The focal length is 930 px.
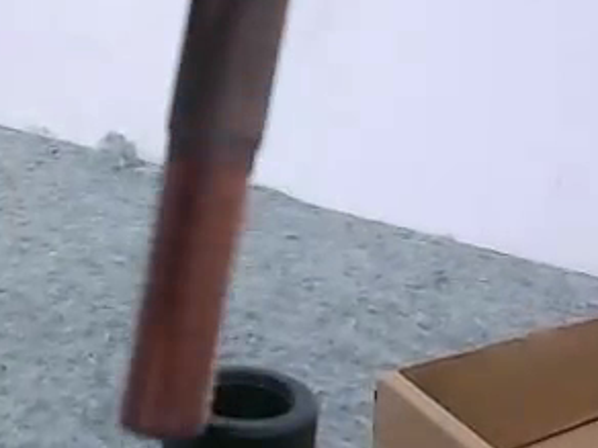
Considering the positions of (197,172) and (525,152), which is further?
(525,152)

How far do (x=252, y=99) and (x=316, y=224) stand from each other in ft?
1.394

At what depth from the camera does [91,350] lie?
36.3cm

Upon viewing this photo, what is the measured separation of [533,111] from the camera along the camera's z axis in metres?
0.467

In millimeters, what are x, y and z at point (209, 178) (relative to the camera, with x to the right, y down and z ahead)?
(-9, -4, 92)

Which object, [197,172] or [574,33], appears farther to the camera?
[574,33]

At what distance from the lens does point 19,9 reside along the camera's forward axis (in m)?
0.607

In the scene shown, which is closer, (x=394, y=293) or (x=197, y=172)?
(x=197, y=172)

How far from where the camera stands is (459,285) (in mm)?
455

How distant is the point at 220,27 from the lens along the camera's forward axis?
0.297 ft

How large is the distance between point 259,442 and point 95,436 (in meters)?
0.216

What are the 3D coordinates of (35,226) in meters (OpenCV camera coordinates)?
(-0.135, 0.001, 0.473)

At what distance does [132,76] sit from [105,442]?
32.3 cm

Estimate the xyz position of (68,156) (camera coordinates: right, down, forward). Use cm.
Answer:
(-14.3, -4.2, 57.9)

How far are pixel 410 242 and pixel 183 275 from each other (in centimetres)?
41.5

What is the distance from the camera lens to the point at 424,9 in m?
0.479

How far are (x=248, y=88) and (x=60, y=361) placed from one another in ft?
0.929

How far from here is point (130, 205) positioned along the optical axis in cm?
51.1

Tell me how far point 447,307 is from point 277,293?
0.079 m

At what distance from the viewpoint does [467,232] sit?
50.2 cm

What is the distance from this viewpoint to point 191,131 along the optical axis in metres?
0.092
